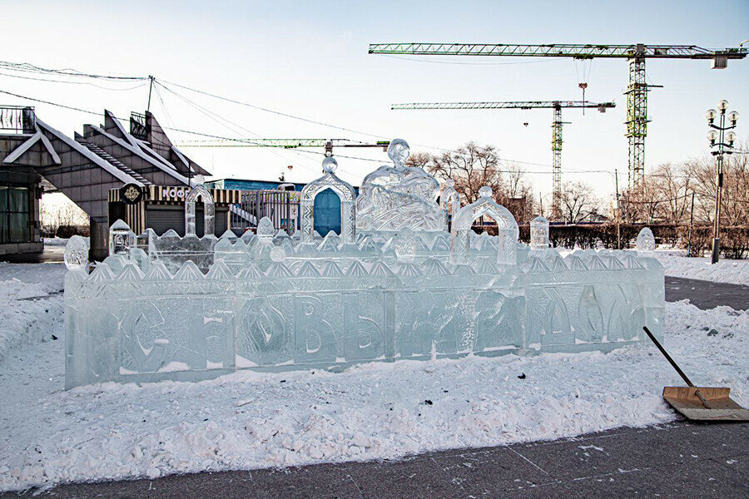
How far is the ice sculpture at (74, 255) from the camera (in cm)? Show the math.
Opposite edges: (76, 235), (76, 270)
True size ≈ 33.2 cm
Size in pixels = 270 - 235 = 35 px
Focal length ≈ 530 px
Depth = focal length · true size / size in pixels = 530 · 33.2 / 35 = 502.7 cm
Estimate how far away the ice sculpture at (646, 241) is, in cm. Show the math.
Opposite edges: (645, 227), (645, 252)
True size ≈ 31.3 cm
Size in pixels = 252 - 227 = 25 px
Depth = focal length · true size / size in pixels = 530 · 31.3 / 25 = 663.6 cm
